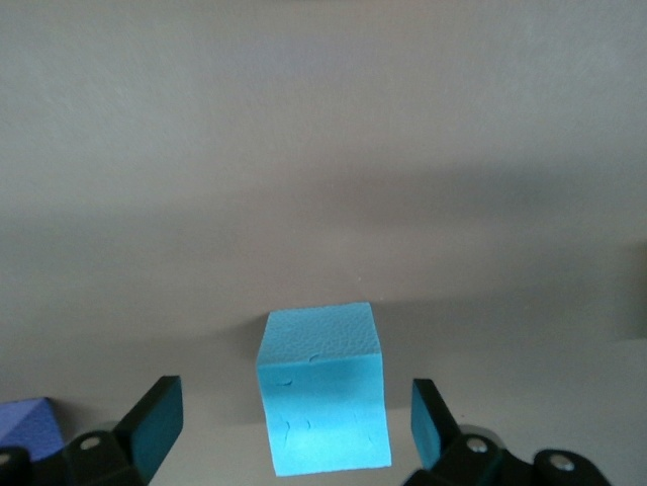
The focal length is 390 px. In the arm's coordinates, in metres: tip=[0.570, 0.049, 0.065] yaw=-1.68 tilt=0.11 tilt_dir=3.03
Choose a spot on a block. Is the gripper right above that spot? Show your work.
Block: pixel (319, 372)
Where the gripper would land: (301, 369)
Gap right in the picture ≈ 0.008 m
Gap up in the picture ≈ -0.001 m
Picture right, in the arm's axes = (cos(yaw), sin(yaw)) = (cos(-1.68), sin(-1.68)) = (-0.109, -0.994)
Picture up, in the arm's axes = (-sin(yaw), cos(yaw)) = (0.994, -0.109)
Move = gap right · picture right + gap up · picture up = 0.008 · (-0.109, -0.994) + (-0.001) · (0.994, -0.109) = (-0.002, -0.008) m
Target = tip + move = (0.570, 0.049) + (-0.002, -0.008) = (0.568, 0.041) m
Length of the move = √((-0.002)² + (-0.008)²) = 0.008 m
Lined up (within 0.02 m)? 0.008 < 0.02, so yes
